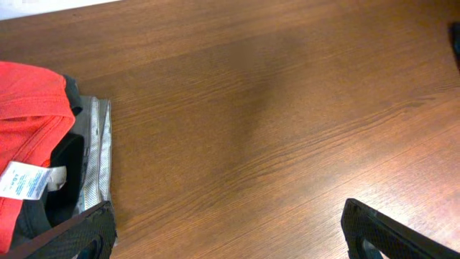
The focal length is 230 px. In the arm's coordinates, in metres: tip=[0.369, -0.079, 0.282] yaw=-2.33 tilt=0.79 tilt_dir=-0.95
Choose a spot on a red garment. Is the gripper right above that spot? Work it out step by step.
Red garment: pixel (29, 122)
Spot straight below the gripper: (195, 207)
Offset right in the image: about -0.190 m
Offset up in the image: about 0.086 m
Image right, in the arm's axes = (cos(yaw), sin(yaw)) = (cos(-2.33), sin(-2.33)) = (-0.688, -0.725)
Image up, in the arm's axes = (-sin(yaw), cos(yaw)) = (0.725, -0.688)
Move = offset right * image right + offset up * image up = -0.190 * (-0.688, -0.725) + 0.086 * (0.725, -0.688) = (0.193, 0.079) m
New position = tip + move = (0.369, -0.079) + (0.193, 0.079) = (0.562, 0.000) m
Length of the move = sqrt(0.193^2 + 0.079^2) = 0.209 m
Lined up (within 0.02 m)? 0.209 >= 0.02, so no
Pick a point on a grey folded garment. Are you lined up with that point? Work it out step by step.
Grey folded garment: pixel (97, 165)
Spot straight below the gripper: (195, 207)
Offset right in the image: about -0.143 m
Offset up in the image: about 0.055 m
Image right, in the arm's axes = (cos(yaw), sin(yaw)) = (cos(-2.33), sin(-2.33)) = (-0.688, -0.725)
Image up, in the arm's axes = (-sin(yaw), cos(yaw)) = (0.725, -0.688)
Move = offset right * image right + offset up * image up = -0.143 * (-0.688, -0.725) + 0.055 * (0.725, -0.688) = (0.138, 0.066) m
New position = tip + move = (0.369, -0.079) + (0.138, 0.066) = (0.507, -0.013) m
Length of the move = sqrt(0.138^2 + 0.066^2) = 0.153 m
Lined up (within 0.02 m)? 0.153 >= 0.02, so no
